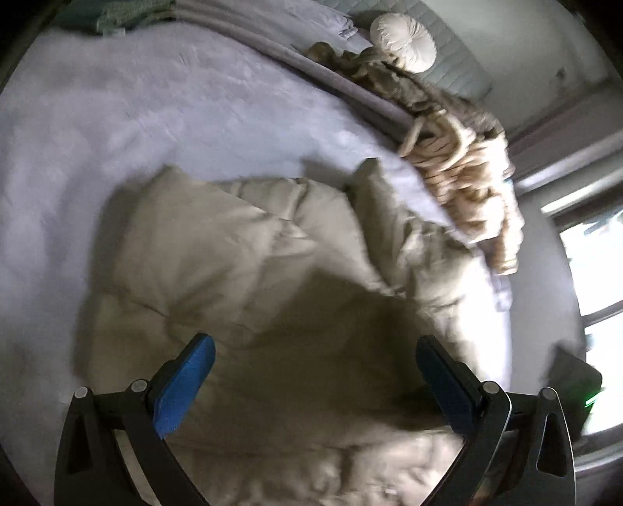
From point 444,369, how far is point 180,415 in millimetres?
101

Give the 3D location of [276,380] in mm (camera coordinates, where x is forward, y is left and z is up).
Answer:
(132, 22, -69)

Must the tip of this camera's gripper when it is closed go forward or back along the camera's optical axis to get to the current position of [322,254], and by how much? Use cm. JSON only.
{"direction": "forward", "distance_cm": 4.8}

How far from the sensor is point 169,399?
2.43 inches

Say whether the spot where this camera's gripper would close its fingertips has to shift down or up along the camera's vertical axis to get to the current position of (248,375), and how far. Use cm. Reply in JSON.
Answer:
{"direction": "down", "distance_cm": 3.0}

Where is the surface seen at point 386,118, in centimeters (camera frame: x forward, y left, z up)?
(39.4, -14.5, 29.1)

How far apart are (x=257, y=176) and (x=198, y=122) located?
3.45 inches

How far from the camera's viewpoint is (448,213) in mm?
510

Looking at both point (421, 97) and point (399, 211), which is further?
point (421, 97)

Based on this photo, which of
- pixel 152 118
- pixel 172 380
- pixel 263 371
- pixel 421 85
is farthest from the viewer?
pixel 421 85

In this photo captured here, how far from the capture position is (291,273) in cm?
15.8

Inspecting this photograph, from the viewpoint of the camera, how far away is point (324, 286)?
16.9 cm

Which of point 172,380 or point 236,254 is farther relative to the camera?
point 236,254

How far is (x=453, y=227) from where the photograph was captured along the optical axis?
0.496 m

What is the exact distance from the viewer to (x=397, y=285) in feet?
0.820

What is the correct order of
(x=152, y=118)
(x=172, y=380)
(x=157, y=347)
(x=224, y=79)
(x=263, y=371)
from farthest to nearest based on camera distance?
(x=224, y=79) → (x=152, y=118) → (x=263, y=371) → (x=157, y=347) → (x=172, y=380)

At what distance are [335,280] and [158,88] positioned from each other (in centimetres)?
27.3

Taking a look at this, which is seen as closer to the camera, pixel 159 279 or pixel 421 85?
pixel 159 279

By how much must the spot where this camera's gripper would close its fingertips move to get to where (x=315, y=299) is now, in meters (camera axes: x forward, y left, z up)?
(0.033, -0.001, 0.011)

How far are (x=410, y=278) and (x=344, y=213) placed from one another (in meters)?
0.104

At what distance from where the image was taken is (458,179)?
44.1 cm

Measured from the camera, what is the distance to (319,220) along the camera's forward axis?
19.8 cm

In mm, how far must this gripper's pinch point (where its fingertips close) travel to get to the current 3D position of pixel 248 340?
39

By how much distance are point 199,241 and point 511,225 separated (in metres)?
0.721

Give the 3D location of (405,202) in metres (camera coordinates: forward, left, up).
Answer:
(0.383, -0.159, 0.110)

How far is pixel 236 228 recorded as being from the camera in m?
0.141

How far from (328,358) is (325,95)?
1.390 ft
